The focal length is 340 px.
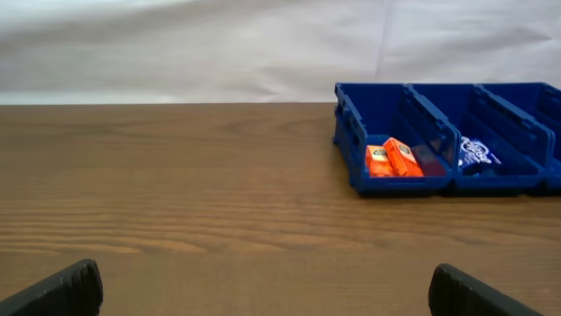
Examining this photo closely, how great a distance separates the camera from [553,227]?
0.365m

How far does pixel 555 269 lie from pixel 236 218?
0.296 metres

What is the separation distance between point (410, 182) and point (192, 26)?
39.7cm

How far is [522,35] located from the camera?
581 millimetres

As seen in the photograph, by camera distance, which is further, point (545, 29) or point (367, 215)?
point (545, 29)

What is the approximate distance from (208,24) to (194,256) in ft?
1.236

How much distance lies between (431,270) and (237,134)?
0.310m

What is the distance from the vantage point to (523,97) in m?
0.496

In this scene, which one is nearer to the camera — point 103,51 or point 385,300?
point 385,300

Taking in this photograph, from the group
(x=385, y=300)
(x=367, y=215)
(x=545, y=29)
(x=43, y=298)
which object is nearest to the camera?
(x=43, y=298)

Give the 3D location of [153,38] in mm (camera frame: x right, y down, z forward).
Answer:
(-205, -194, 537)

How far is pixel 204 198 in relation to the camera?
38.0cm

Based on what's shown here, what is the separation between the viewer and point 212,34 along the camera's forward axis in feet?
1.772

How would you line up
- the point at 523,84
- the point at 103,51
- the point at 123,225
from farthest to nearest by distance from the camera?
the point at 103,51
the point at 523,84
the point at 123,225

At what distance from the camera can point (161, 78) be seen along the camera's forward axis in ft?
1.876

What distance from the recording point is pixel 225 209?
366 millimetres

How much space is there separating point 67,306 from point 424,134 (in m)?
0.404

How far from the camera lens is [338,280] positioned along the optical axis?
0.970ft

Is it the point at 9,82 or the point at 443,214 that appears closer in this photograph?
the point at 443,214

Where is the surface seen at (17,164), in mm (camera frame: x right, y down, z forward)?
(-346, 8, 422)

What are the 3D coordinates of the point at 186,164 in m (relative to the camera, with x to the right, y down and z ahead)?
(-0.123, 0.008, 0.438)

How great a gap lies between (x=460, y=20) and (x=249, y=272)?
51.7 cm

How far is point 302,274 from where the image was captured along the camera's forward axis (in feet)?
0.981
